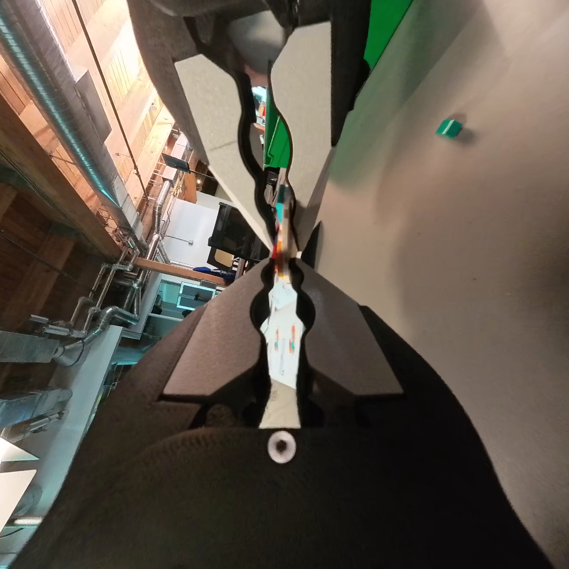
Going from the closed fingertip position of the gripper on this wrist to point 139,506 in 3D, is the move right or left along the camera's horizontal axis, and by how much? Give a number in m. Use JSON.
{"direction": "left", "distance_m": 0.026}

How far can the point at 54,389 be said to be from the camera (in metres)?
3.51

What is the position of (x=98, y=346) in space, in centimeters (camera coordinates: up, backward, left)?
(-112.2, -433.4, 338.1)

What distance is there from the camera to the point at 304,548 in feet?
0.12

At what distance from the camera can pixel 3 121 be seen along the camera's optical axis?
203.1 centimetres

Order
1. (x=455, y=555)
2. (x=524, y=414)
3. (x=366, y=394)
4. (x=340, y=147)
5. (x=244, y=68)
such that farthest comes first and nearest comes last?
(x=340, y=147)
(x=244, y=68)
(x=524, y=414)
(x=366, y=394)
(x=455, y=555)

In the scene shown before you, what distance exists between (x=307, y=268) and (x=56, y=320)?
483.6 centimetres

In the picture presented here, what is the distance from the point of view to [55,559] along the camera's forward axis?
38 millimetres

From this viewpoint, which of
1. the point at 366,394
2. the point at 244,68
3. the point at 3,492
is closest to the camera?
the point at 366,394

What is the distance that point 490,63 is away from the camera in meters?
0.14

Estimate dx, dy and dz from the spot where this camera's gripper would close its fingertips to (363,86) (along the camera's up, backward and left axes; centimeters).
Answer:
(25.8, -17.8, -10.9)

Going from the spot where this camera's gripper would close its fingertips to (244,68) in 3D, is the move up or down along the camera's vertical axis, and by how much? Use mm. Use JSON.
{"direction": "up", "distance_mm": 95}

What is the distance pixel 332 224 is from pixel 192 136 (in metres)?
0.23

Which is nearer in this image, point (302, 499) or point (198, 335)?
point (302, 499)

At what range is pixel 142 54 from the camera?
0.10 m

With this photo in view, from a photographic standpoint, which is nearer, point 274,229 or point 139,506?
point 139,506

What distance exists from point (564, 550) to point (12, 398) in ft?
14.30

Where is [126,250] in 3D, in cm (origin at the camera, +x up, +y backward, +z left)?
(68.3, -480.7, 318.4)

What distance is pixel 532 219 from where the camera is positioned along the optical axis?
0.332 feet

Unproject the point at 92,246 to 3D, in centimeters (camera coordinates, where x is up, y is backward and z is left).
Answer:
(67.0, -416.9, 336.1)

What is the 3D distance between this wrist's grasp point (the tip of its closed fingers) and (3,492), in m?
0.88

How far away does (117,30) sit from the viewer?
11.266 ft

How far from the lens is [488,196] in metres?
0.12

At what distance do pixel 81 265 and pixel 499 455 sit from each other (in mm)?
5695

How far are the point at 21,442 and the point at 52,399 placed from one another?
955mm

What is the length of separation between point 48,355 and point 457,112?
473.5cm

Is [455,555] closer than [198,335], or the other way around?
[455,555]
